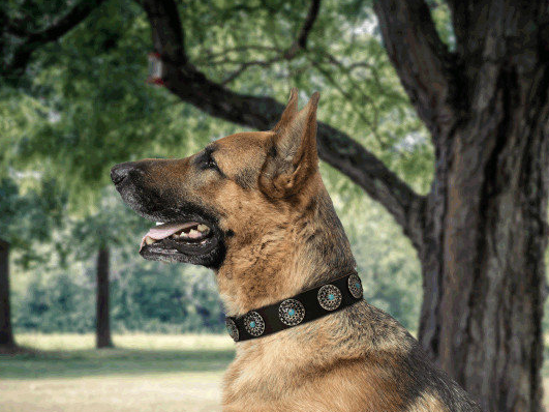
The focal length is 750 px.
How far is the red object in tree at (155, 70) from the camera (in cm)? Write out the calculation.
Edge pixels: (156, 52), (155, 84)
True span ≈ 34.4 cm
Span in pixels = √((156 - 155)² + (84 - 52)²) = 32 px
Distance from the camera = focal length · true span / span in pixels = 750 · 34.4 / 32 = 806.2 cm
